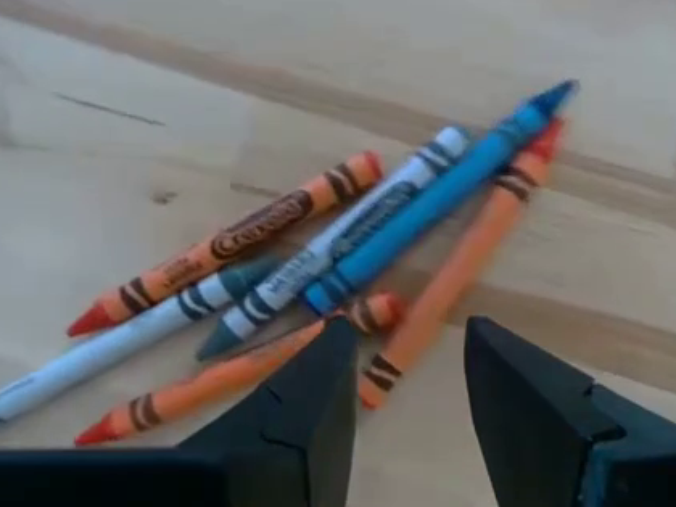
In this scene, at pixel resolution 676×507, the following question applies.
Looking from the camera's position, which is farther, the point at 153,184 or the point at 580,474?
the point at 153,184

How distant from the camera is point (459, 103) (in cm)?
14.0

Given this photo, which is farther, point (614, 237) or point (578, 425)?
point (614, 237)

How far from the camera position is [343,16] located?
14.1 centimetres

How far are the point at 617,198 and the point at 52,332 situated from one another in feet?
0.52

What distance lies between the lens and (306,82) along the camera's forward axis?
0.14 meters

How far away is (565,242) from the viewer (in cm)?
13.9

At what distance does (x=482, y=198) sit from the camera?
5.44 inches

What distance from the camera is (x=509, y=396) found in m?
0.08

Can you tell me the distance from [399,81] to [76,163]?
90 mm

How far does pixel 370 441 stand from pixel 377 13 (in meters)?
0.12

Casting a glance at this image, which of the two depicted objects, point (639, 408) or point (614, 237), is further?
point (614, 237)

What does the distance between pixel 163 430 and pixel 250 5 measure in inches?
4.61

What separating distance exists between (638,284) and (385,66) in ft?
0.30

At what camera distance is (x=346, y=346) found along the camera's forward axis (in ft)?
0.29

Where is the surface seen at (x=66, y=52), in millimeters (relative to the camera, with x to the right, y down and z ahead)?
(-73, -54, 144)

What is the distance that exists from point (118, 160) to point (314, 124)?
0.176 ft

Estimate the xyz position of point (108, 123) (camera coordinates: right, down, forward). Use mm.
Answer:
(-62, -35, 144)

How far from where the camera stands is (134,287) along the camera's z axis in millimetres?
141

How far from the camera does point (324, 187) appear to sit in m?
0.14

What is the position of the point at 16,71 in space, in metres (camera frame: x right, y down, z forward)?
(-0.086, -0.049, 0.145)
